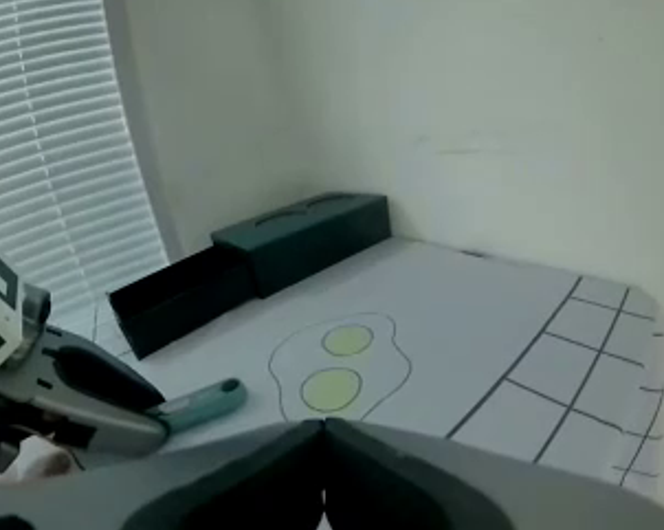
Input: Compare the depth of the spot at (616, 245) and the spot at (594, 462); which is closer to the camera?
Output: spot at (594, 462)
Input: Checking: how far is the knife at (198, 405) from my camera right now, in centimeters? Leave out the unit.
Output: 22.8
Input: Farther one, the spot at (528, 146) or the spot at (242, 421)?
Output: spot at (528, 146)
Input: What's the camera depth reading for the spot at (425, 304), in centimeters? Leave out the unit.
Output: 32.2
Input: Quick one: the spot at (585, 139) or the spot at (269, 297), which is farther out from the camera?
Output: spot at (269, 297)
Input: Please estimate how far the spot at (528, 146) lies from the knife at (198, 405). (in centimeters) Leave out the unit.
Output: 38.8
